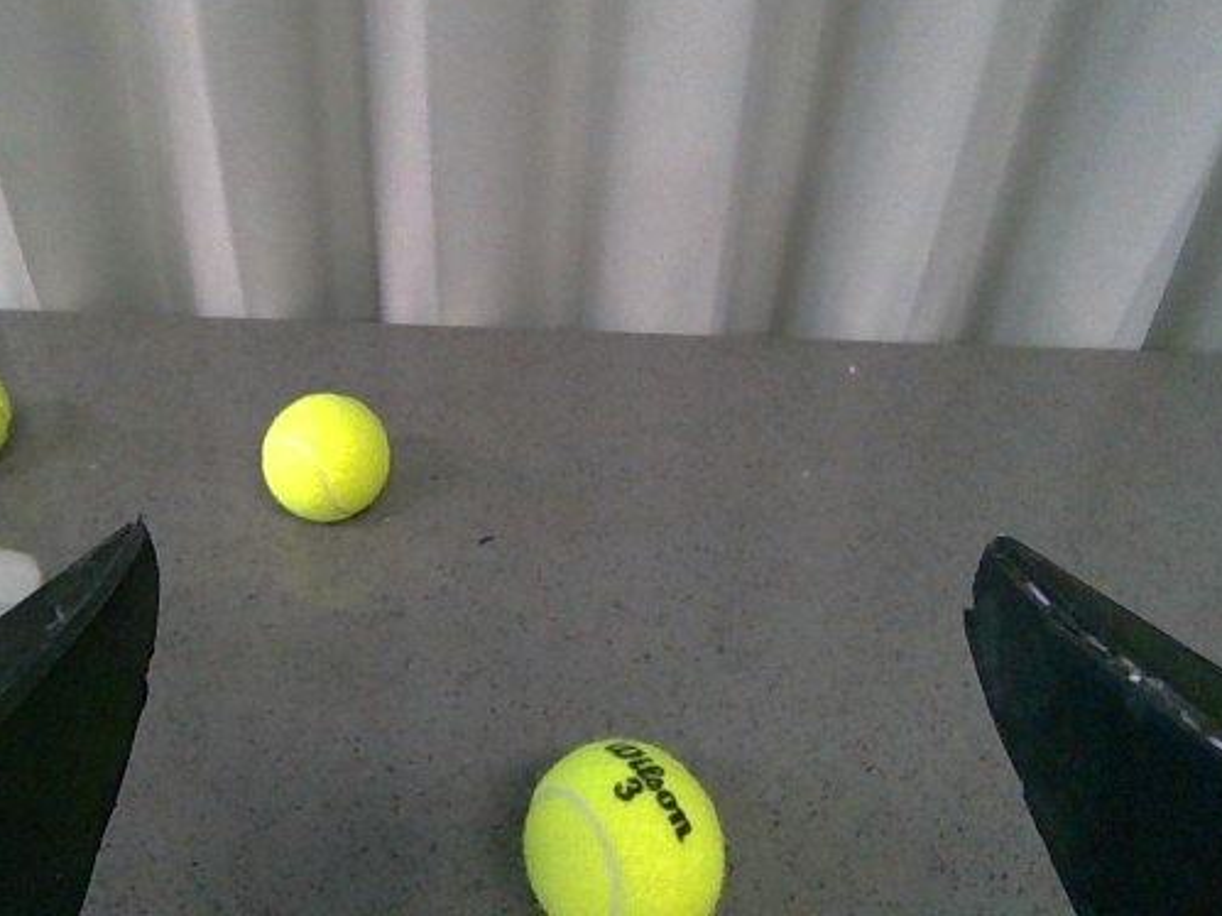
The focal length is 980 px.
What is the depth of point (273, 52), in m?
0.620
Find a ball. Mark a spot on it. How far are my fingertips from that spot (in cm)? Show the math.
Where the fingertips would meet: at (545, 559), depth ≈ 10.0 cm
Ball: at (623, 836), depth ≈ 30.4 cm
Forward = object depth - fingertip depth = 30.4 - 10.0 = 20.4 cm
Right of the fingertips ≈ 4.1 cm
Down from the fingertips ≈ 13.3 cm
Total distance = √(forward² + right² + down²) = √(20.4² + 4.1² + 13.3²) = 24.7 cm
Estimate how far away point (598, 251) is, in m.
0.701
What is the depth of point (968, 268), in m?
0.701
